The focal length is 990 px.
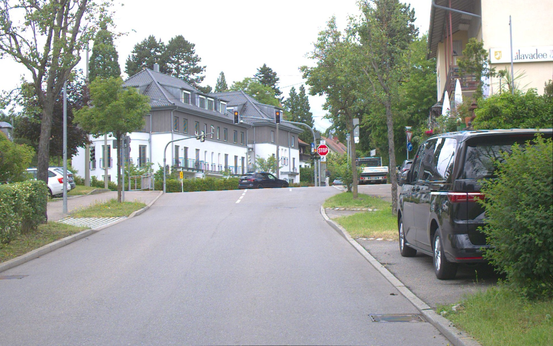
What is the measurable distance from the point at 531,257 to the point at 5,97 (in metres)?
16.6

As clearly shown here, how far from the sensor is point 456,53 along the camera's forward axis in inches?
1996

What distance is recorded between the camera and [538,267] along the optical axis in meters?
9.07

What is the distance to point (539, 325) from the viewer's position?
8155mm

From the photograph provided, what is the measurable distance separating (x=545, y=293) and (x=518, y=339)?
167 centimetres

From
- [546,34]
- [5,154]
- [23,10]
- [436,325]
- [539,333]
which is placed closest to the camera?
[539,333]

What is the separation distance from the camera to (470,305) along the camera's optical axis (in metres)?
9.73

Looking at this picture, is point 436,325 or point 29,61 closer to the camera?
point 436,325

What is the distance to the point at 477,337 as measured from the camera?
26.4 ft

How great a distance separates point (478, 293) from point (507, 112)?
48.0ft

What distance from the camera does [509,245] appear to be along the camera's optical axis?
30.0ft

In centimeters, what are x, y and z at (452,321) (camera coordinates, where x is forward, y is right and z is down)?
(937, 169, 143)

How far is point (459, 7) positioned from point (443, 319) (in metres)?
35.9

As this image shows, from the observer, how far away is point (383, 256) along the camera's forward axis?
1610 centimetres

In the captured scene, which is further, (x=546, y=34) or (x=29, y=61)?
(x=546, y=34)

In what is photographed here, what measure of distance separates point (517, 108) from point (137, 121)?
1385cm

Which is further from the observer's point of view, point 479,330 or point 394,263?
point 394,263

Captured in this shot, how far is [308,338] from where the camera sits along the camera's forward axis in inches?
348

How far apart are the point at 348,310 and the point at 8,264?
22.8 feet

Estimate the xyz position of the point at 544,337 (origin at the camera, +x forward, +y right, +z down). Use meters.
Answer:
(7.51, 2.05, 1.27)

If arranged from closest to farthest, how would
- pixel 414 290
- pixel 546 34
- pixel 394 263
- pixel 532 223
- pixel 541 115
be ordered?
pixel 532 223 → pixel 414 290 → pixel 394 263 → pixel 541 115 → pixel 546 34

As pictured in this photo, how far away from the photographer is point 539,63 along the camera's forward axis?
131 ft

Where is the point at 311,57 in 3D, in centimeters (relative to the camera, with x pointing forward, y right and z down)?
(3356, 127, -378)
